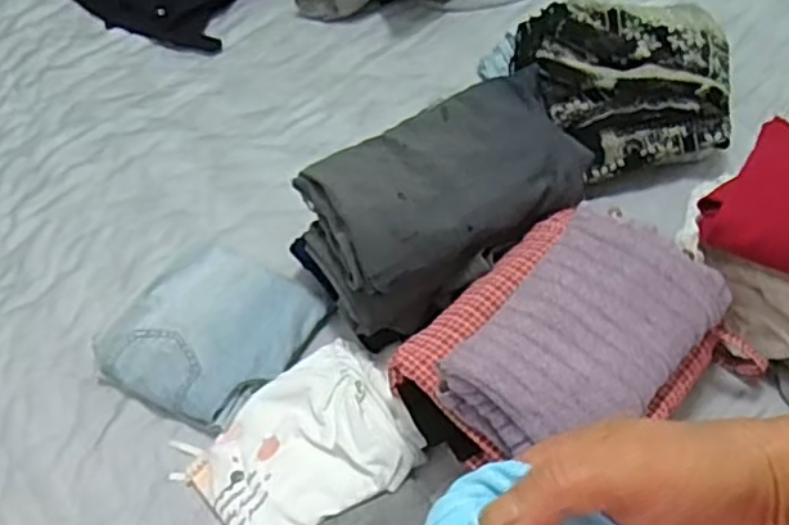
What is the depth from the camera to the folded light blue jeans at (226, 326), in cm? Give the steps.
Opposite edges: (272, 266), (140, 400)
True span across the view ~ 19.9 cm
Span in the image = sqrt((272 - 140)**2 + (400 - 266)**2) = 188 px
Focal length ~ 790 px
Depth = focal length * true span / span in the image = 790 * 19.9 / 188 = 83.6 cm
